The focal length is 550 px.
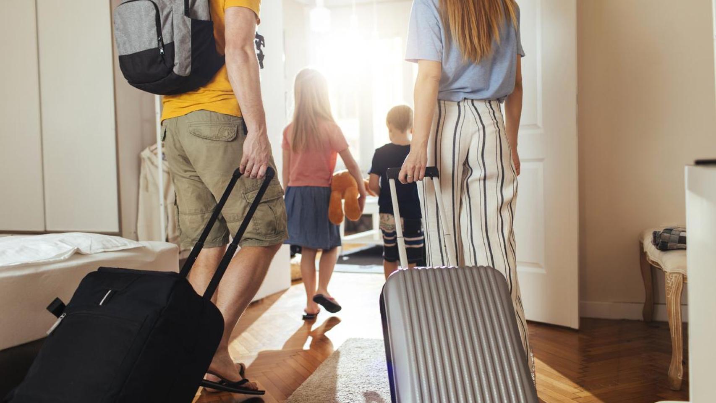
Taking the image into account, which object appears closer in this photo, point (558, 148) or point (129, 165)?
point (558, 148)

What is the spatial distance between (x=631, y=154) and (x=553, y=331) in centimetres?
97

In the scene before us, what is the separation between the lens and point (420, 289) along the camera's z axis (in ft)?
4.04

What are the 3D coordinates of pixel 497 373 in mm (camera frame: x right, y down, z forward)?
(293, 361, 1158)

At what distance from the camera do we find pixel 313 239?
295 centimetres

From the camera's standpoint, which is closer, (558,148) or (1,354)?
(1,354)

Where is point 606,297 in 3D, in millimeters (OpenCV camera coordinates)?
(1284, 493, 2857)

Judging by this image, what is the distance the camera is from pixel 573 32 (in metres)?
2.57

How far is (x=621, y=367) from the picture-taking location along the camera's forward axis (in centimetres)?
207

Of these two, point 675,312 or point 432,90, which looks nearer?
point 432,90

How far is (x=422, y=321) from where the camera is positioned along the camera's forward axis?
3.91 feet

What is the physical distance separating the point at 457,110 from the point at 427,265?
1.50 ft

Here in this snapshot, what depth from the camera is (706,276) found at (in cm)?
71

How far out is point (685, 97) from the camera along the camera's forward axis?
2.65m

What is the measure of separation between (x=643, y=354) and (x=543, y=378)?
0.55 metres

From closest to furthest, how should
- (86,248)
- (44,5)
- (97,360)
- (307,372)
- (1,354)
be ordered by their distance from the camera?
(97,360)
(1,354)
(86,248)
(307,372)
(44,5)

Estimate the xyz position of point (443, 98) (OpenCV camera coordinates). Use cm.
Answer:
(25, -30, 163)

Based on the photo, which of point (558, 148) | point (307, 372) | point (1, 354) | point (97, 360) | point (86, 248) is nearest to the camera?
point (97, 360)

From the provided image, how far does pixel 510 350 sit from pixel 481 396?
0.12 meters

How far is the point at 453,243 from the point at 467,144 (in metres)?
0.29

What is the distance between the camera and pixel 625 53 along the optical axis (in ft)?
9.05

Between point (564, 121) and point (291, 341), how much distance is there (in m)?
1.63

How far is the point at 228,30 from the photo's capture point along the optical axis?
155 cm
